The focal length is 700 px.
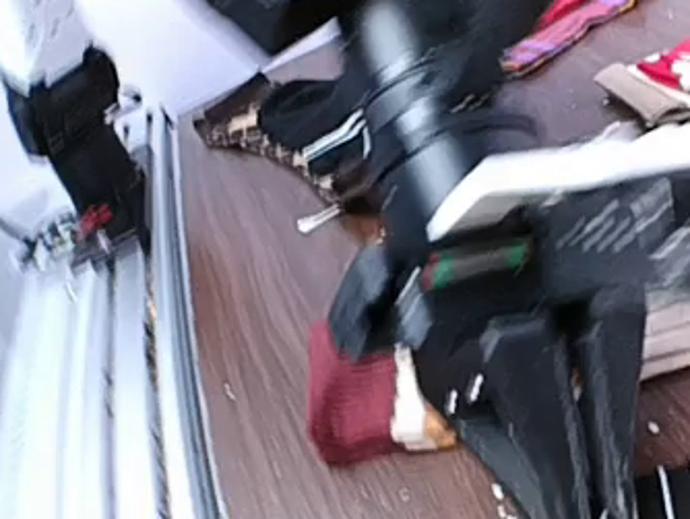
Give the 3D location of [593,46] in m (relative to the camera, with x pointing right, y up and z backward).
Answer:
(0.184, 0.164, -0.492)

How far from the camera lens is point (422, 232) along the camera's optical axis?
7.95 inches

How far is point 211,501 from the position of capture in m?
0.289

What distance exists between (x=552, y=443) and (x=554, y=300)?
39 mm

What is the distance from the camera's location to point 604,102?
42.1 cm

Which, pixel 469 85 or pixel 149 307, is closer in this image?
pixel 469 85

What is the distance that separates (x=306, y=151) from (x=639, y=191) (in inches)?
14.80

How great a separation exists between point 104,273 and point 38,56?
0.159 m

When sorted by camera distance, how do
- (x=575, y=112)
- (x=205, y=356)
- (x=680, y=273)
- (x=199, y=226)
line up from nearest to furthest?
(x=680, y=273), (x=205, y=356), (x=575, y=112), (x=199, y=226)

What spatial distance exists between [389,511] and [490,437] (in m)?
0.062

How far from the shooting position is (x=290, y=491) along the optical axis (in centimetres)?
27.4

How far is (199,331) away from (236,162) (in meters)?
0.205

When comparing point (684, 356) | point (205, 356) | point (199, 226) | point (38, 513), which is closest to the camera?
point (684, 356)

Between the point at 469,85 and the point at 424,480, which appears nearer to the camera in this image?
the point at 469,85

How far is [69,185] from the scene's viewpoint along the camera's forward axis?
53.2cm

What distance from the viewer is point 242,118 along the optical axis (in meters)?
0.587

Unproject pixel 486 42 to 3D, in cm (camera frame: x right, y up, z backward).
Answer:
(3.9, 6.3, -19.3)

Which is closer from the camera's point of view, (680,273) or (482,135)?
(680,273)

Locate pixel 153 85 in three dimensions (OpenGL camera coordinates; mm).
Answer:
(-214, 188, -742)

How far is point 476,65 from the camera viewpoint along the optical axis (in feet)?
0.661

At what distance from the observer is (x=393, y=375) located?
0.287 m

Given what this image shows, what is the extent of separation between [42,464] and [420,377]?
0.239 metres

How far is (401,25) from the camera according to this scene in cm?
21.5
